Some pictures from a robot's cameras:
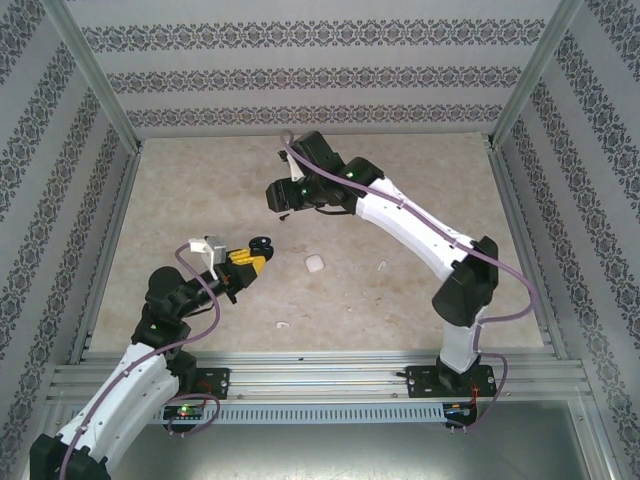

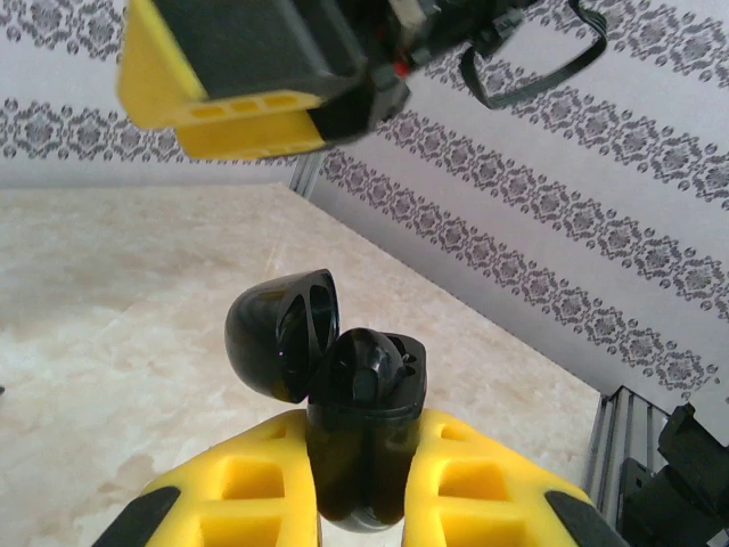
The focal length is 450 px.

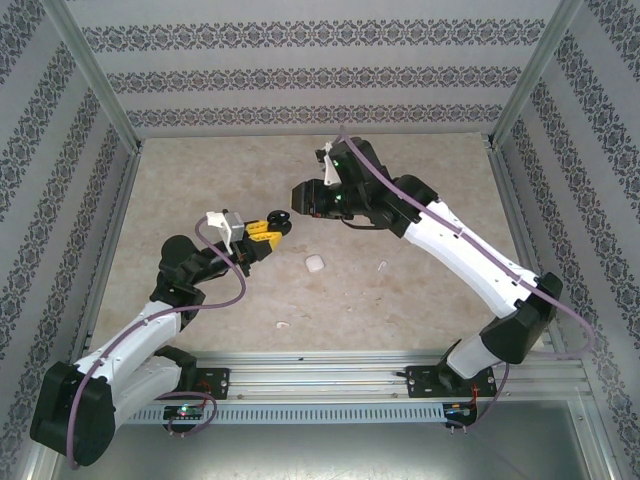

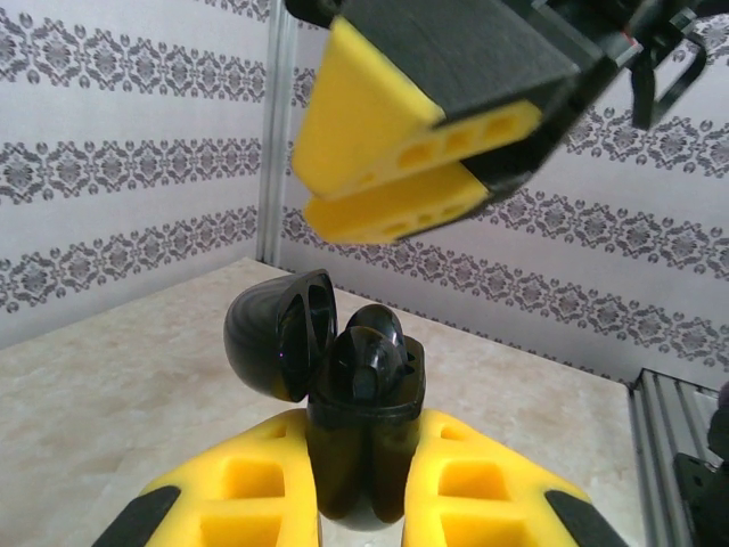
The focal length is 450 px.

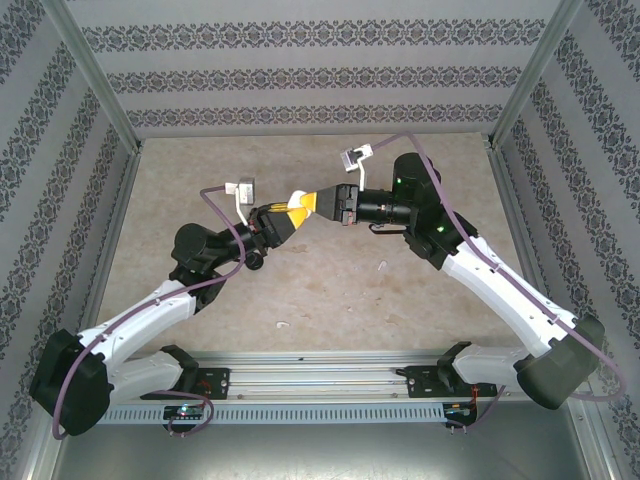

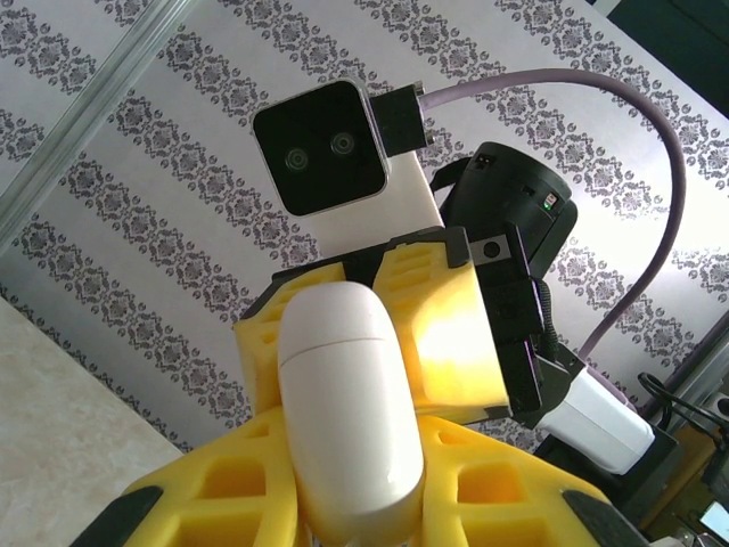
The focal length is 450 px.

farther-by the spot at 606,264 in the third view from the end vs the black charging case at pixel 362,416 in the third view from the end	617 millimetres
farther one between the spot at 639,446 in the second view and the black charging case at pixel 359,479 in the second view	The spot at 639,446 in the second view
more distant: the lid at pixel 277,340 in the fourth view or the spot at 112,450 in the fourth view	The spot at 112,450 in the fourth view
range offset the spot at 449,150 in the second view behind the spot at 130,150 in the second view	163 millimetres
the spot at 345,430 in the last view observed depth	64 millimetres
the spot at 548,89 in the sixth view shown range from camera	705 millimetres
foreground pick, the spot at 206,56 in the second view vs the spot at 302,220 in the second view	The spot at 206,56 in the second view
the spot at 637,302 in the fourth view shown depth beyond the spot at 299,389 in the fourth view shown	603 millimetres
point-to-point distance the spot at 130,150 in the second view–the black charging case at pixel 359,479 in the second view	703 millimetres
